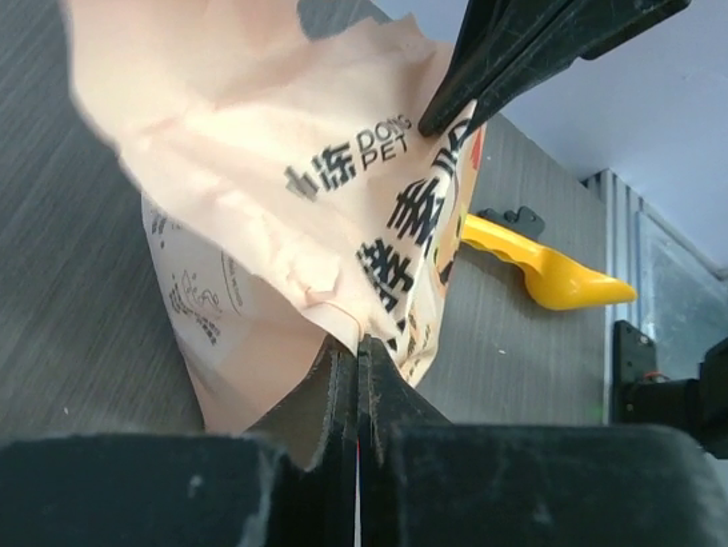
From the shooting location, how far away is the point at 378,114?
0.188m

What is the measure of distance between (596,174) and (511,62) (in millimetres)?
566

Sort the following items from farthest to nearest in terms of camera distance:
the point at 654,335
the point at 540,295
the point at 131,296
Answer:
the point at 654,335
the point at 540,295
the point at 131,296

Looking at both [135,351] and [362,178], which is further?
[135,351]

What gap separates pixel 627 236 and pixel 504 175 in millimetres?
221

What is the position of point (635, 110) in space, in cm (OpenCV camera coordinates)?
(30.7, -18.5, 58.9)

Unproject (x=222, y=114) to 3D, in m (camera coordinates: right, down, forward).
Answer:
(-0.042, -0.047, 0.156)

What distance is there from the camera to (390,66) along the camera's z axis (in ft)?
0.654

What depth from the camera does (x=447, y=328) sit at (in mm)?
420

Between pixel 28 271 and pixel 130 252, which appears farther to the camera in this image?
pixel 130 252

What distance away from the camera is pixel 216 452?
0.033 metres

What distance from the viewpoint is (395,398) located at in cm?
9.4

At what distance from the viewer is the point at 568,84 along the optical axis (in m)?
0.579

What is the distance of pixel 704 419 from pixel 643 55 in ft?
1.183

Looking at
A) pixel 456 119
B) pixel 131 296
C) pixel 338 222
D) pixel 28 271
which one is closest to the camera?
pixel 338 222

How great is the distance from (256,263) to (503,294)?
1.225 ft

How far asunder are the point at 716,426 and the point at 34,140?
1.766ft

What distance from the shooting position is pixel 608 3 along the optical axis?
0.524 feet

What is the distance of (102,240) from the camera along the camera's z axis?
0.287 m

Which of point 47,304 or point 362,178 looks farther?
point 47,304

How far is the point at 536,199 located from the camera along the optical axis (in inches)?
21.75

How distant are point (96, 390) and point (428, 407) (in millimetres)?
230

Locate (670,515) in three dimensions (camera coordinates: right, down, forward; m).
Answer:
(0.018, 0.015, 0.031)
